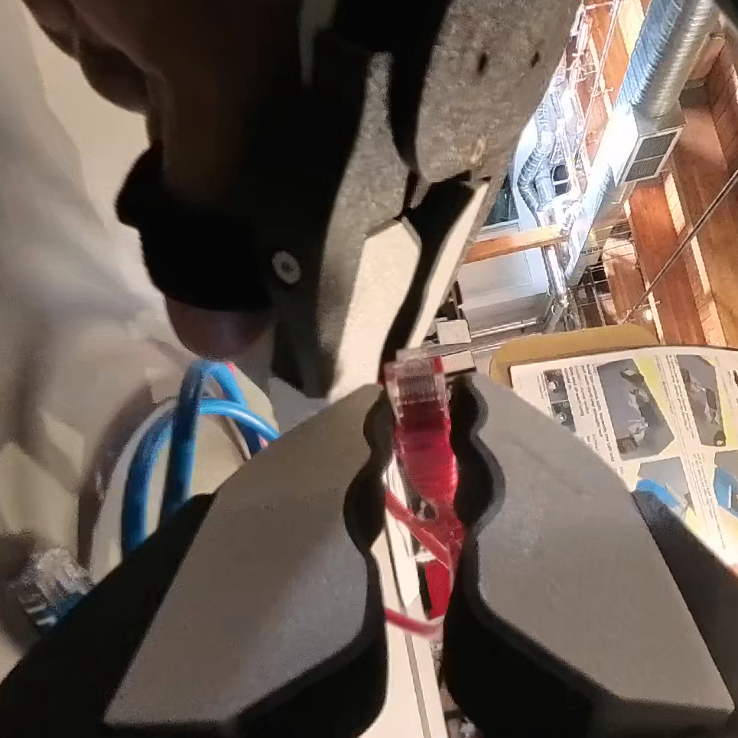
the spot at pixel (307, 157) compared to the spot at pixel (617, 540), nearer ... The spot at pixel (617, 540)
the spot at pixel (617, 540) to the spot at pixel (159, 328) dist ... 180 millimetres
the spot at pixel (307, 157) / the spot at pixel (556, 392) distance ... 681 millimetres
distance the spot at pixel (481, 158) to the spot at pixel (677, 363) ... 734 millimetres
